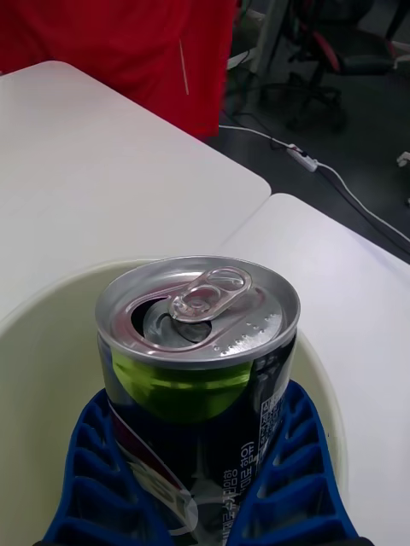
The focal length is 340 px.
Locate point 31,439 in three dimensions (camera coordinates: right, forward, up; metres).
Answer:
(-0.121, 0.233, -0.116)

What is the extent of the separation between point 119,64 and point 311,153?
5.288ft

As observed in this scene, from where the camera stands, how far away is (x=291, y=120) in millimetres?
2276

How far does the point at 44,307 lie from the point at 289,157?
2.08 metres

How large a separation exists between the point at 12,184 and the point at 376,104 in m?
2.87

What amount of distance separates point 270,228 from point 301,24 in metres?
2.03

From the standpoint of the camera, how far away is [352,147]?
2203 millimetres

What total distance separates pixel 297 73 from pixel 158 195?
2.29 meters

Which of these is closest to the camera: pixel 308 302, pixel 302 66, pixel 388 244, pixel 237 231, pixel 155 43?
pixel 308 302

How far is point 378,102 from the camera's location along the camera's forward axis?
8.505 ft

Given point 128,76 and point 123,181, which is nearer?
point 123,181

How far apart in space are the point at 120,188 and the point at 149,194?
0.05m

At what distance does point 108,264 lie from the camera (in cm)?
22.4

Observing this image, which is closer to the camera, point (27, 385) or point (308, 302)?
point (27, 385)

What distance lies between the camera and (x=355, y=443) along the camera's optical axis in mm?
403

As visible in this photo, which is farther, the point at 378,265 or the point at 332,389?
the point at 378,265

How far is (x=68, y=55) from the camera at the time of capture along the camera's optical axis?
2.482 feet

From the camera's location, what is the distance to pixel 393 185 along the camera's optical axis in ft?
6.69

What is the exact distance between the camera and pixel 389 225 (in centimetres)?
183.1

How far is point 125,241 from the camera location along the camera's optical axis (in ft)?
1.67

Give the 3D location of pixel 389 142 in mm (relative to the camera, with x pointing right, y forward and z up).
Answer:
(1286, 2298, 912)

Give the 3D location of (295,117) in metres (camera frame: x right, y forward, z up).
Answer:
(0.632, 2.286, 1.080)

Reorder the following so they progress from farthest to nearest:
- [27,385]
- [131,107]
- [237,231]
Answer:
[131,107] → [237,231] → [27,385]
